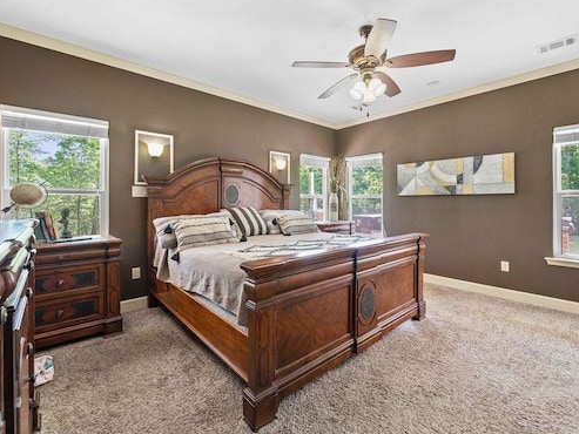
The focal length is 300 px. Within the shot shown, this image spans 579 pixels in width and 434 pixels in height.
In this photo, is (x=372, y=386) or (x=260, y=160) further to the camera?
(x=260, y=160)

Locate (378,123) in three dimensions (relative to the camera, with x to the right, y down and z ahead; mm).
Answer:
(1510, -1583, 4896)

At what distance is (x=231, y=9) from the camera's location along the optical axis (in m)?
2.30

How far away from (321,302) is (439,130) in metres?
3.40

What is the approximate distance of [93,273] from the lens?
264cm

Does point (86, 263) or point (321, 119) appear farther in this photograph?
point (321, 119)

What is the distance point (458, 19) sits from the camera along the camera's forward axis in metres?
2.35

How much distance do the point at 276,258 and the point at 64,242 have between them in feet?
6.59

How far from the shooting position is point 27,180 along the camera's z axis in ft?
9.32

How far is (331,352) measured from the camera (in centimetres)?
209

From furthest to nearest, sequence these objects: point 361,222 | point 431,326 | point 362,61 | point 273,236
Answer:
point 361,222 > point 273,236 > point 431,326 > point 362,61

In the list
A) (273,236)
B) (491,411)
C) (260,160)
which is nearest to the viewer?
(491,411)

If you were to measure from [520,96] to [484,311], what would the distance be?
2.55m

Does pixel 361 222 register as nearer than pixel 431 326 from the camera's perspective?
No

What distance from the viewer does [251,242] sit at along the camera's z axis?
3176 mm

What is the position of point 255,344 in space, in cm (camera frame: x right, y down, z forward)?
(-18, 68, 164)

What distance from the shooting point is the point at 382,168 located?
491cm

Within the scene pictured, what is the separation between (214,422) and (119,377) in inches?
33.6

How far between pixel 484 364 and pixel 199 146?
12.0ft

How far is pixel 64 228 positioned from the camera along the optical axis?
2984mm

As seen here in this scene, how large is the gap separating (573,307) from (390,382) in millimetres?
2622

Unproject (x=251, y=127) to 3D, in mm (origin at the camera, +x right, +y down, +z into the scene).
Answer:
(-549, -1341, 4365)

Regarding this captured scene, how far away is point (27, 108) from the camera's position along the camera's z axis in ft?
8.95
